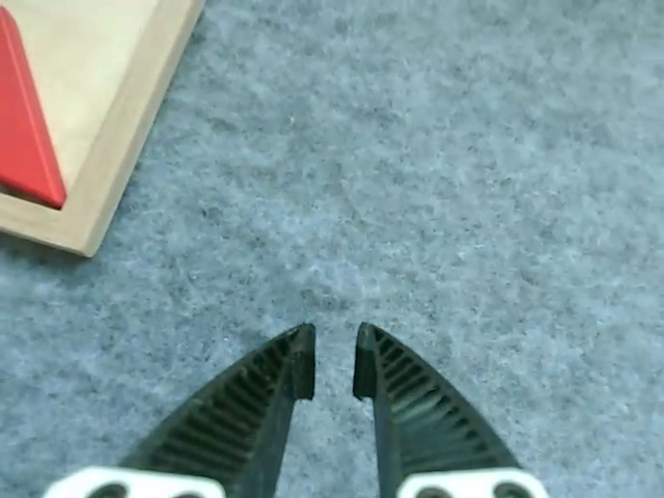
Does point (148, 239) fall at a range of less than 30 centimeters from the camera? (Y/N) Y
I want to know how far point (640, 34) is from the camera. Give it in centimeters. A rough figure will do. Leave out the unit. 19
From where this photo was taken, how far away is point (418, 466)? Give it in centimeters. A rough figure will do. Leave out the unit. 8
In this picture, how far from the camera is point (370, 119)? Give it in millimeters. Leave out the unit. 163
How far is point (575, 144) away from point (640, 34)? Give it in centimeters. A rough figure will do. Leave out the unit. 6
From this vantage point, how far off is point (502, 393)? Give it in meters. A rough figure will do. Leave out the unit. 0.15
